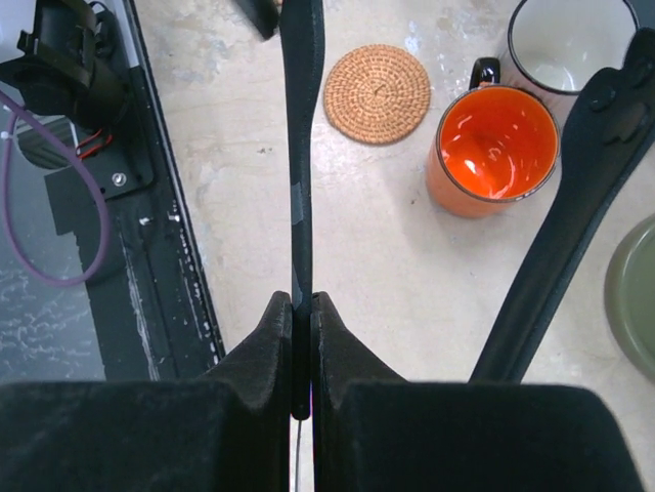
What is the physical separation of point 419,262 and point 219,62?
28.3 centimetres

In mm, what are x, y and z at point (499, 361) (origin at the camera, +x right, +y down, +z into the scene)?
(54, 36, 141)

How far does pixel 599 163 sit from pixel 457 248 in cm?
27.9

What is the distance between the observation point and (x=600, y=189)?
12.7 centimetres

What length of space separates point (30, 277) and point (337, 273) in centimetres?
31.1

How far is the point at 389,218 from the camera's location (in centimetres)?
41.4

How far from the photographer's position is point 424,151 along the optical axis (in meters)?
0.420

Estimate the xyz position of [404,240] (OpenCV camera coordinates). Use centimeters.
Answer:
(7.0, -0.5, 41.1)

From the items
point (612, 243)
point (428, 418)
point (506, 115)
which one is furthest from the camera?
point (612, 243)

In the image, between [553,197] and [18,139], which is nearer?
[553,197]

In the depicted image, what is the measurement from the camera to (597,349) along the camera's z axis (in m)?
0.385

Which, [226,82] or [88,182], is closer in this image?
[88,182]

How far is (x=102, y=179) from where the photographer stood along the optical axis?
0.435 m

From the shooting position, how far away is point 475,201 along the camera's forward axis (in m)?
0.335

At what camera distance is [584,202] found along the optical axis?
0.130 meters

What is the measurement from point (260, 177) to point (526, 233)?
24.9cm

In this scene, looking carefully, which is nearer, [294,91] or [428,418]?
[428,418]

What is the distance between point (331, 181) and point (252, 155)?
0.271ft

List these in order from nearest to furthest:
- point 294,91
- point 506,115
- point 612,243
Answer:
point 294,91
point 506,115
point 612,243

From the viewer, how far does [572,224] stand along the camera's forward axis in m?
0.131

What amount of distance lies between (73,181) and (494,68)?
406 mm

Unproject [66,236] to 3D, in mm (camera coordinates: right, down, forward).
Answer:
(-265, -10, 435)

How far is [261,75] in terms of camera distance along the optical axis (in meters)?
0.443
